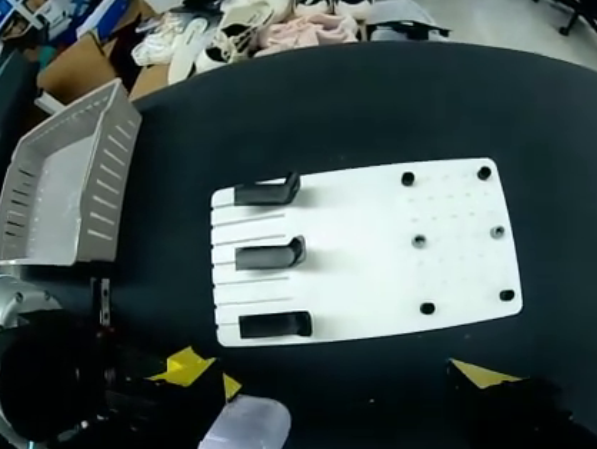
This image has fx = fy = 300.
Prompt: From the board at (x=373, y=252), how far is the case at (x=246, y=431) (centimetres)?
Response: 19.2 centimetres or so.

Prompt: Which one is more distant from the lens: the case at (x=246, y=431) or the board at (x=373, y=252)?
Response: I'd go with the board.

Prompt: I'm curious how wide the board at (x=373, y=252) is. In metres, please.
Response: I'd put it at 0.158 metres.

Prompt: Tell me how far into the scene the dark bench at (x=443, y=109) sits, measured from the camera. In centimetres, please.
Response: About 29.5 centimetres from the camera.

